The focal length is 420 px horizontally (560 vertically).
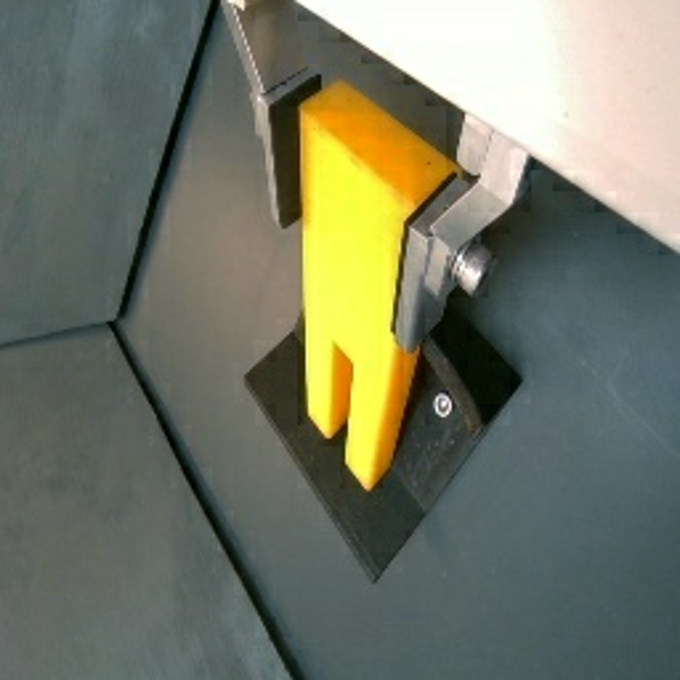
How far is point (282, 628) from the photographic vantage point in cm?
31.1

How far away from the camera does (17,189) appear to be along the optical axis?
34.4cm

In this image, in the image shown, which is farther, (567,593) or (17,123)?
(17,123)

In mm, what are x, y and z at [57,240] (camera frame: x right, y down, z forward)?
(-243, -66, 362)

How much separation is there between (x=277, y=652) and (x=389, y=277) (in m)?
0.256

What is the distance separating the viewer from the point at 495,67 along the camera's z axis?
0.070 meters

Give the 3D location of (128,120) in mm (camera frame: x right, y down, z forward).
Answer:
(-161, -130, 326)

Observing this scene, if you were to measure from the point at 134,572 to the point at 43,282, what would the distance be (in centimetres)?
21.5

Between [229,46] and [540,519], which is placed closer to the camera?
[540,519]

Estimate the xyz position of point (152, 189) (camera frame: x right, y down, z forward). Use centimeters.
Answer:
(-15.3, -9.6, 35.1)

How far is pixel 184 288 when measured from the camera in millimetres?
347

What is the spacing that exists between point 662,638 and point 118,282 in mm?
420

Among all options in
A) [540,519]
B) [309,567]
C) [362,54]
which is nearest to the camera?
[540,519]

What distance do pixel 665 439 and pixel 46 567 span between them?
1.358 ft

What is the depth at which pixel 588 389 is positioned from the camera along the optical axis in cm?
19.1

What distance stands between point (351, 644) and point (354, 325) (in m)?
0.192

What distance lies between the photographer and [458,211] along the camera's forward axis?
0.335 feet

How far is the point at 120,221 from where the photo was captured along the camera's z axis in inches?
14.07

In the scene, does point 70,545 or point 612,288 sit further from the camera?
point 70,545

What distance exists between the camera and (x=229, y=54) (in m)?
0.300

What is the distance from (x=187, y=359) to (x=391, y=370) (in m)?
0.240

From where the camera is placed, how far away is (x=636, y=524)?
0.184m

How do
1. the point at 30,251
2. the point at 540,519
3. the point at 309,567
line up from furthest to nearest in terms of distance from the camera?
the point at 30,251, the point at 309,567, the point at 540,519
